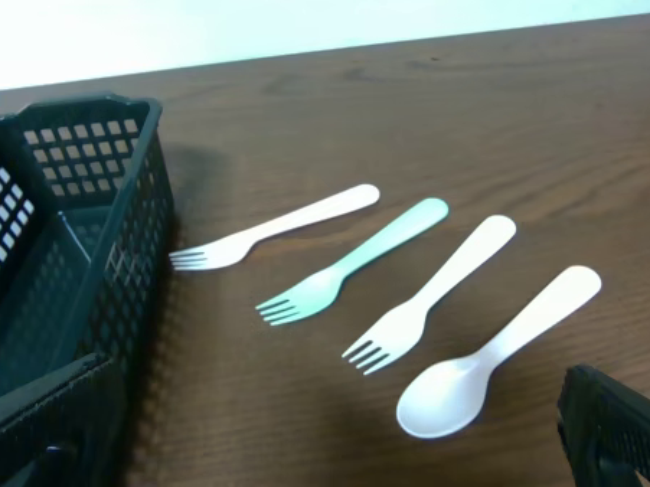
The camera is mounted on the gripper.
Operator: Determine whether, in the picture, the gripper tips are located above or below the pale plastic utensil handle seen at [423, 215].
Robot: In the picture, the gripper tips are below the pale plastic utensil handle seen at [423, 215].
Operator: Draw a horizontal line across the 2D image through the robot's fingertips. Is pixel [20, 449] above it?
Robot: No.
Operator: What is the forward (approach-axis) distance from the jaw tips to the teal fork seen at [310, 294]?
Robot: Around 179 mm to go.
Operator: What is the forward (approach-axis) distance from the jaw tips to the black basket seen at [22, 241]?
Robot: Around 226 mm to go.
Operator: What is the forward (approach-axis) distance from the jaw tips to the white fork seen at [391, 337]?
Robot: Around 146 mm to go.
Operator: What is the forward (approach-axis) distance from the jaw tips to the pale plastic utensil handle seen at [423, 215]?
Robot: Around 245 mm to go.
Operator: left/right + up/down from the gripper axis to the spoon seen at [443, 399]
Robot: In the gripper's frame, pointing the fingers straight at the spoon seen at [443, 399] calls for a shift of 53 mm to the right and 108 mm down.
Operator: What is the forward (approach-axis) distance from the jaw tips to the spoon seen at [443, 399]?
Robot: Around 108 mm to go.
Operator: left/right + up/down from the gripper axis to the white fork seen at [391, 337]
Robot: To center the white fork seen at [391, 337] on the tool axis, the gripper moves 30 mm to the right and 99 mm down.
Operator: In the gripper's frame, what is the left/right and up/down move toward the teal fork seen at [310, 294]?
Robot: The alignment correction needed for the teal fork seen at [310, 294] in the gripper's frame is 18 mm to the left and 91 mm down.
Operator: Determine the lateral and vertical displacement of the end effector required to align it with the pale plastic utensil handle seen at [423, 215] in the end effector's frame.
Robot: The gripper should go 61 mm to the right and 65 mm down.
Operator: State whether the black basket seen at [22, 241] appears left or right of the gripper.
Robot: It's left for the black basket seen at [22, 241].
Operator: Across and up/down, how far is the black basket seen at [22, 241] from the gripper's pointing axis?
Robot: To line the gripper up with the black basket seen at [22, 241] in its own frame, it should move 229 mm to the left and 78 mm down.
